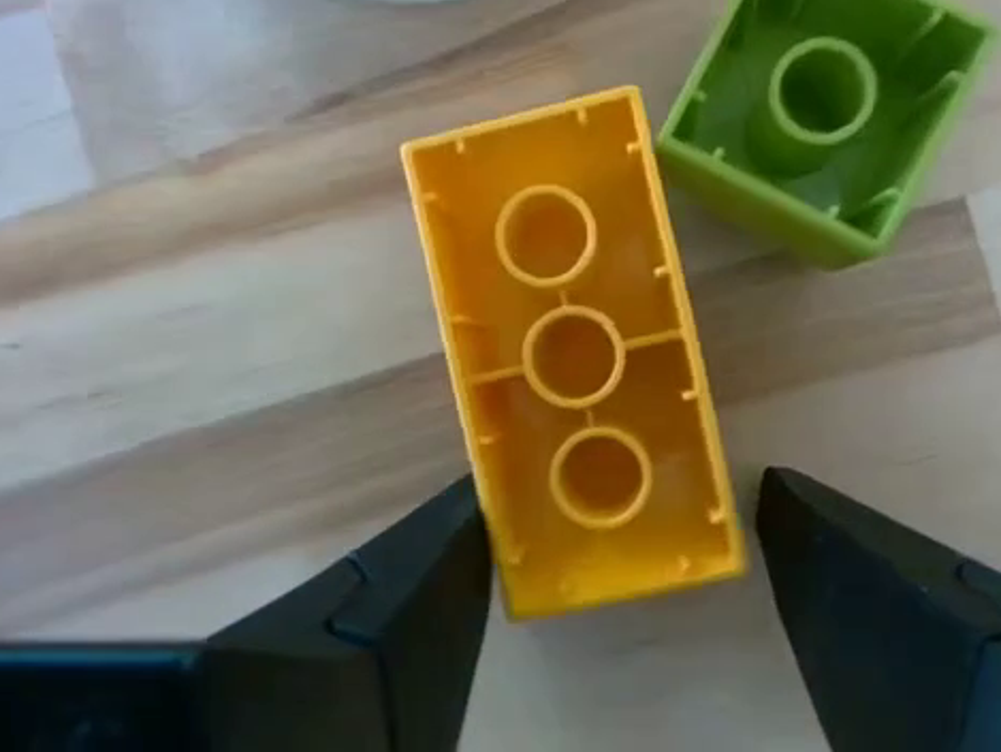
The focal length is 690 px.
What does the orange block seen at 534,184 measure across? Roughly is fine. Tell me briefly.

Width-wise, the orange block seen at 534,184 comes in at 3cm.

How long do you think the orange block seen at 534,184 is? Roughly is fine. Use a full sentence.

Based on the photo, the length of the orange block seen at 534,184 is estimated at 6cm.

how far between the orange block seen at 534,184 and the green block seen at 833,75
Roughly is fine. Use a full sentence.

The orange block seen at 534,184 and the green block seen at 833,75 sit about 4cm from each other.

